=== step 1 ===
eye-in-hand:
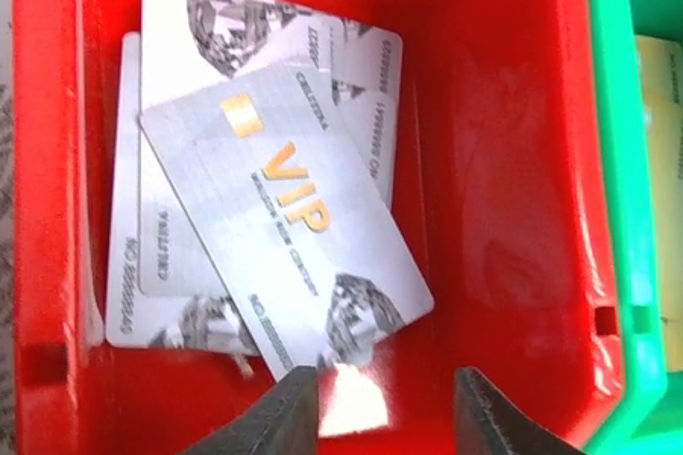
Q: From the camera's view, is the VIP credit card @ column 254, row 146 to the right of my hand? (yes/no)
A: No.
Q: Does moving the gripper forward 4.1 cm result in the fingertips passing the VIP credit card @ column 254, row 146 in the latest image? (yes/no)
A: No.
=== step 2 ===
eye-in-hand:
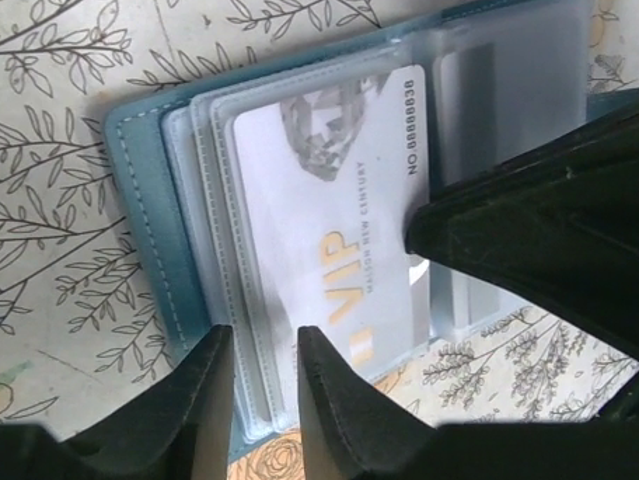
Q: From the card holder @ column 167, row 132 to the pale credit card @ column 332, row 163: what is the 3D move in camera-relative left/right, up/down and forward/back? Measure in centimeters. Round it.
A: Right by 4 cm, down by 0 cm and forward by 2 cm.
